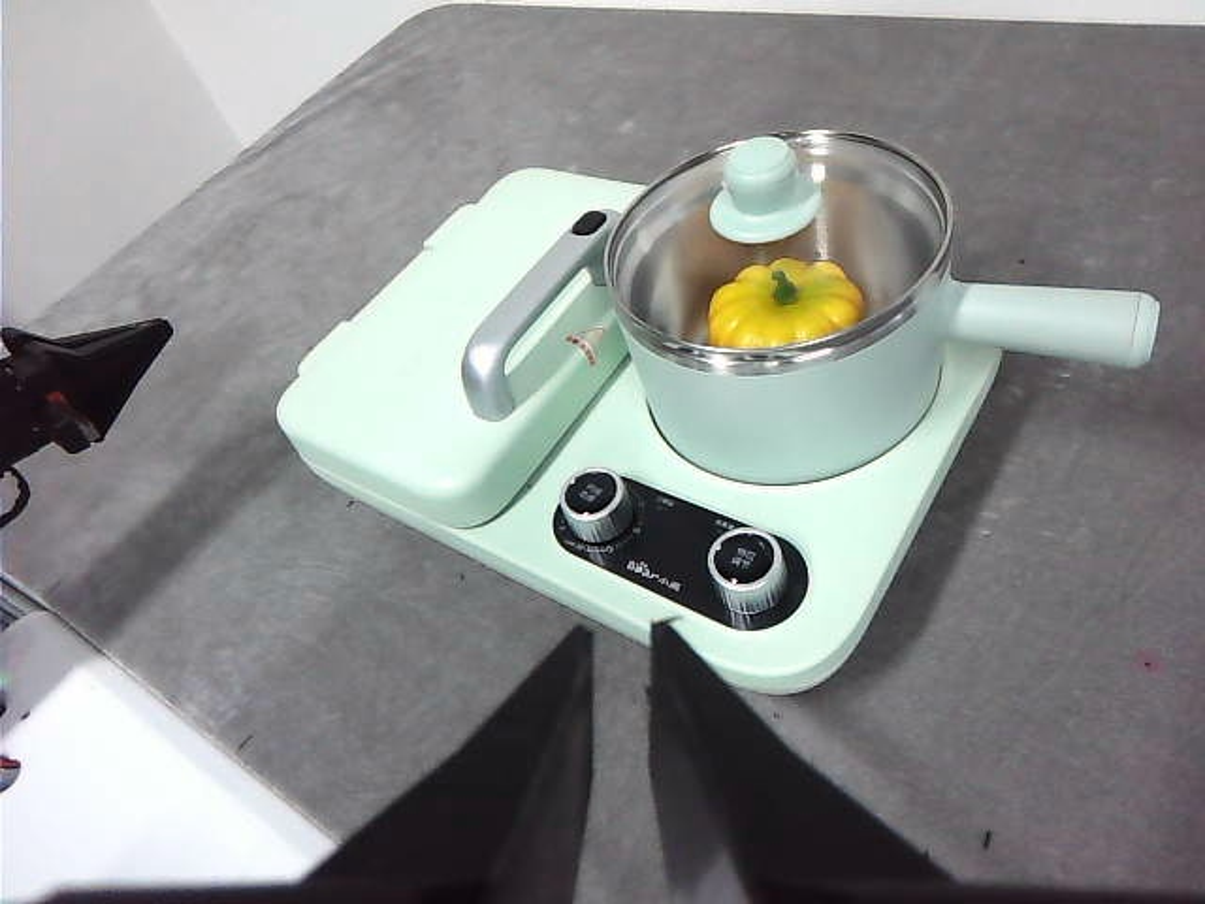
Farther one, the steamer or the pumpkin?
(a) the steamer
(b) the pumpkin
(b) the pumpkin
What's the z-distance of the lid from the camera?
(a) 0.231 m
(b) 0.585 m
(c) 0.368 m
(c) 0.368 m
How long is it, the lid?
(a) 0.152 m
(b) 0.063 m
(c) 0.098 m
(a) 0.152 m
